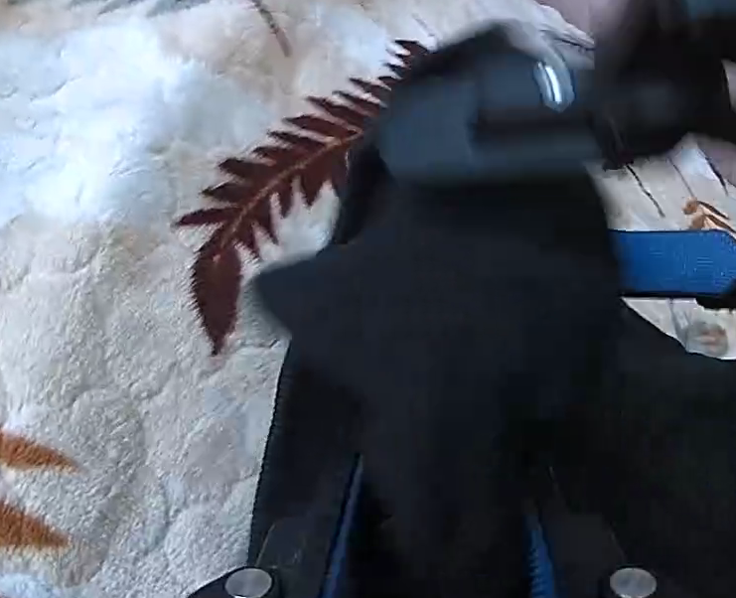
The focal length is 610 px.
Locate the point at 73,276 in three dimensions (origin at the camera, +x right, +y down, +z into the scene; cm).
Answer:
(-6.7, -0.5, 12.7)

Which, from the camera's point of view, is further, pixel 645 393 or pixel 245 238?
pixel 645 393

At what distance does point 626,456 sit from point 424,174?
0.421 feet

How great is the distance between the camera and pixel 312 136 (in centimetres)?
20.9

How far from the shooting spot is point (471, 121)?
4.52 inches

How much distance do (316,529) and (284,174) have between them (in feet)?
0.41

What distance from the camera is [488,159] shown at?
11.5 cm

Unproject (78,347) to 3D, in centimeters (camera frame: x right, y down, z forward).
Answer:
(-6.2, 1.0, 12.1)

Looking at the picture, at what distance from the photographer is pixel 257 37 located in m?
0.20

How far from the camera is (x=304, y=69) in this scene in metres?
0.22

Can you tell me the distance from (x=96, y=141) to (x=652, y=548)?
0.21m

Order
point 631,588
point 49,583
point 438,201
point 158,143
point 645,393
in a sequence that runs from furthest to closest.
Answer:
1. point 645,393
2. point 158,143
3. point 438,201
4. point 49,583
5. point 631,588

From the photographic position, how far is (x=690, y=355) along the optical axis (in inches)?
10.22

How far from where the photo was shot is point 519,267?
0.12 metres

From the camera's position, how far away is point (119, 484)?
0.371 feet

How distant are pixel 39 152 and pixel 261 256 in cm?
6.8

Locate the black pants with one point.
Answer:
(470, 396)

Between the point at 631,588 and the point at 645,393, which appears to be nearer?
the point at 631,588
